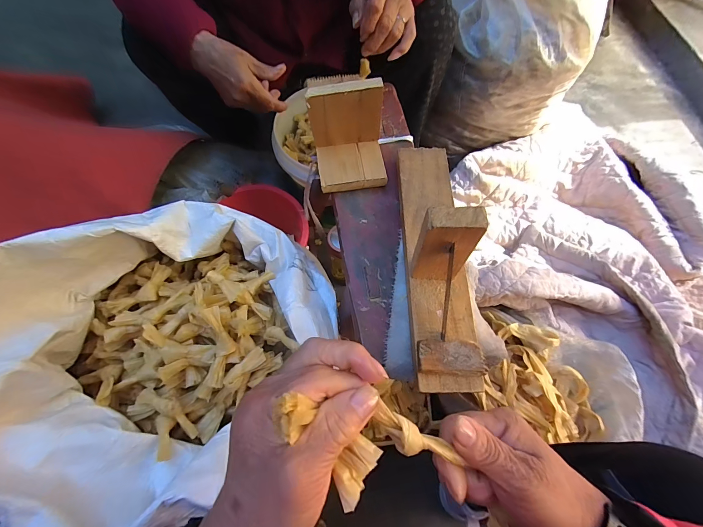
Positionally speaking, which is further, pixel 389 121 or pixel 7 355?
pixel 389 121

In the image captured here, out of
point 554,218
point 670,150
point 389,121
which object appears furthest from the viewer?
point 670,150

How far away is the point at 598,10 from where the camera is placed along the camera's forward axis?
638 mm

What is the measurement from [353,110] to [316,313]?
0.772ft

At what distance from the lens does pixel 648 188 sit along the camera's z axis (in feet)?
2.548

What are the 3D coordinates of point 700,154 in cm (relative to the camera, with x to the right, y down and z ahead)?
(113.1, -35.2, 102.2)

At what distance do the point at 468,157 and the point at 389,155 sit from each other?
43.7 cm

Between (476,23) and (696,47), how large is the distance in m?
1.143

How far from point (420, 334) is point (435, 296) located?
4.2 cm

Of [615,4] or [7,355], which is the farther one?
[615,4]

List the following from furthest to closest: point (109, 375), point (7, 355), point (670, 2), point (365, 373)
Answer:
point (670, 2)
point (109, 375)
point (7, 355)
point (365, 373)

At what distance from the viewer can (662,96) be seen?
1.137 m

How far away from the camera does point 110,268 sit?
1.193ft

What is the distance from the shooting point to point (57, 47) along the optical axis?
121.4 cm

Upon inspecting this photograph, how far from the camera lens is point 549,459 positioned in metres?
0.202

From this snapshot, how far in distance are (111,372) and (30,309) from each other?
9.8 centimetres

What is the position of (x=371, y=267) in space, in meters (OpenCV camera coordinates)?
(0.022, 0.004, 0.347)

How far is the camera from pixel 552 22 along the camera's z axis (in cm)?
59.3

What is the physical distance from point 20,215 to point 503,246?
40.99 inches

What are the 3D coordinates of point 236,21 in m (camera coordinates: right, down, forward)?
(-0.211, -0.445, 0.580)

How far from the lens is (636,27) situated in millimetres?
1306

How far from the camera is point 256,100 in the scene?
0.463m

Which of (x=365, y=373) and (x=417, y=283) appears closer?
(x=365, y=373)
